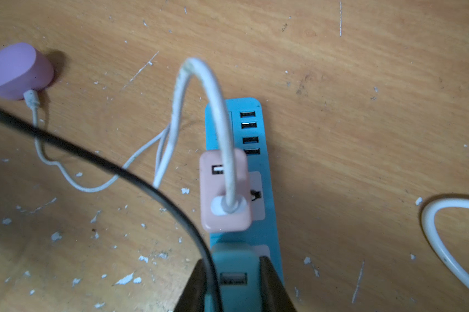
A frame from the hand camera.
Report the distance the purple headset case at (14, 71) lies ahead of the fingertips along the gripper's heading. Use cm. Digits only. 13.3
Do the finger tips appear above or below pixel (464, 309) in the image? above
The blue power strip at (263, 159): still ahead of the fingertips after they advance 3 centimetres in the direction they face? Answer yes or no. yes
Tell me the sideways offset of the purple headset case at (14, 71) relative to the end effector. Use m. 0.209 to the left
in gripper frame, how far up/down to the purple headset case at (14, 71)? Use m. 0.082 up
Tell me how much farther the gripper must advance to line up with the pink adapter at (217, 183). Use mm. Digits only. 14
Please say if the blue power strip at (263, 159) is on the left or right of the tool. right
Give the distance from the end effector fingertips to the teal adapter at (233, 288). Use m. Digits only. 0.017
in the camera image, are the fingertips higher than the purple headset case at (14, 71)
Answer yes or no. no
